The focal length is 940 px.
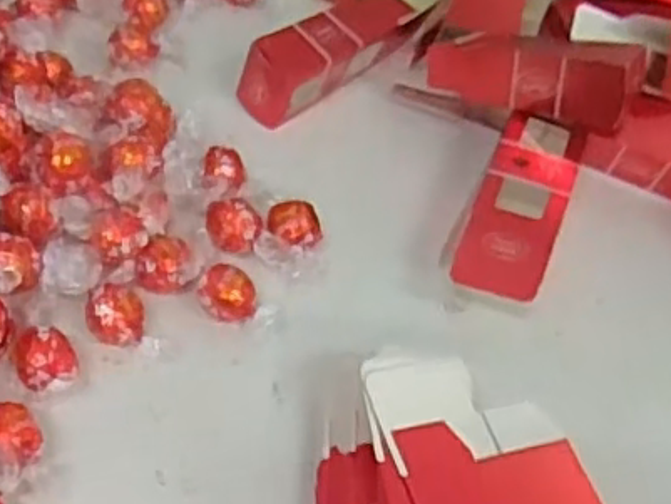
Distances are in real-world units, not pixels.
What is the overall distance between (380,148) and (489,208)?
0.092 meters

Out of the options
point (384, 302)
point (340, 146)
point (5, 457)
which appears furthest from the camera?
point (340, 146)

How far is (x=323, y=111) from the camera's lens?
582 mm

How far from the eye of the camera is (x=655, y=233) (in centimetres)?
56.0

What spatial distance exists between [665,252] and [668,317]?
1.76 inches

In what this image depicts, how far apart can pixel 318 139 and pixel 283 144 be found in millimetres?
22

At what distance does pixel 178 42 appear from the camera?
60.2cm

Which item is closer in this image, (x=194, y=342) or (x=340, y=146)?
(x=194, y=342)

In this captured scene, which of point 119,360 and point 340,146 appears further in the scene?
point 340,146

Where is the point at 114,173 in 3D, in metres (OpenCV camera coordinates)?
(-0.116, -0.041, 0.486)

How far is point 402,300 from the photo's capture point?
1.666 feet

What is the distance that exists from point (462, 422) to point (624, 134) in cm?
23.9

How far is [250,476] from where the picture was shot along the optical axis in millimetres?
432

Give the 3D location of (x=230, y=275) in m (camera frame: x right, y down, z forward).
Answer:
(-0.053, 0.012, 0.466)

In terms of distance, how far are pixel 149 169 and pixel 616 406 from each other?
266mm

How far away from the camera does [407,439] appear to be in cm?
40.3

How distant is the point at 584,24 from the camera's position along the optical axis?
59.6cm

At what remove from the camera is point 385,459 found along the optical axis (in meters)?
0.396

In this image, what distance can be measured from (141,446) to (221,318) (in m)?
0.075

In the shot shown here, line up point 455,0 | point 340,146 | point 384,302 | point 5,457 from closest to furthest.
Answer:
1. point 5,457
2. point 384,302
3. point 340,146
4. point 455,0

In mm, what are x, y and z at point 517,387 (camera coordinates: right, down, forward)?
(91, 68, 485)

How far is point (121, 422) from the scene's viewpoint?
43.7 centimetres

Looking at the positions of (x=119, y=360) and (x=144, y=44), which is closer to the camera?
(x=119, y=360)
